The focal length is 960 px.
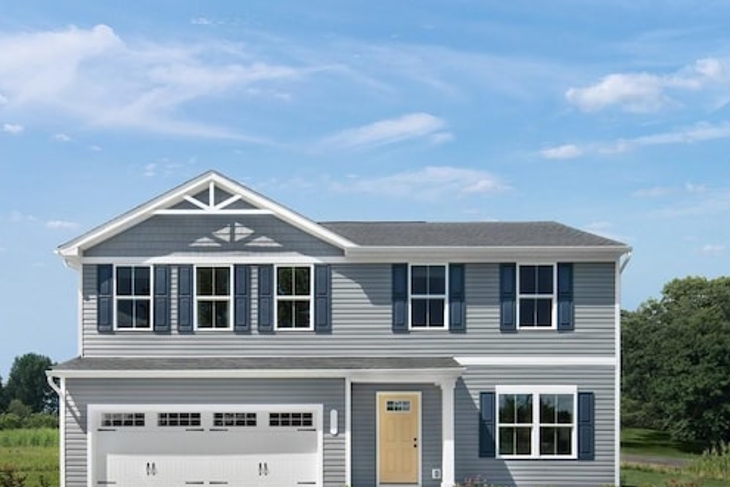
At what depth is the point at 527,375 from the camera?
21.7 metres

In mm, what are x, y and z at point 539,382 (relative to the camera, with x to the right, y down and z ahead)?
(3918, 3142, 21715)

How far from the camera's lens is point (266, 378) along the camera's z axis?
68.1 feet

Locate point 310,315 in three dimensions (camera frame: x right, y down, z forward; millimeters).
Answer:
(-1241, 1626, 21801)

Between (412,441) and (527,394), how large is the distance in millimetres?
2795

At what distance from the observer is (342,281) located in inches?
860

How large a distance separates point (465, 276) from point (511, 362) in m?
2.18

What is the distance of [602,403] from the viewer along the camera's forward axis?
2177 centimetres

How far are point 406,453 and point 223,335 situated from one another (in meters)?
4.90

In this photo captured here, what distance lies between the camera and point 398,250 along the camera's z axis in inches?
846

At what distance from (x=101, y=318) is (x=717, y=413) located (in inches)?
1199

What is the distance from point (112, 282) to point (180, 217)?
6.99 ft

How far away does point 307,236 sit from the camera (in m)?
21.9

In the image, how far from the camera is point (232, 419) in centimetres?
2097

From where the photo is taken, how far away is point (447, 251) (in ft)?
70.8

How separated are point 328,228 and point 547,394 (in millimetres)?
6747

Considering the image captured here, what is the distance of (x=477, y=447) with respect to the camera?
21.4m

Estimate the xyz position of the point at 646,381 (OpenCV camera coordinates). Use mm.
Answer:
(14780, 7245, 50753)
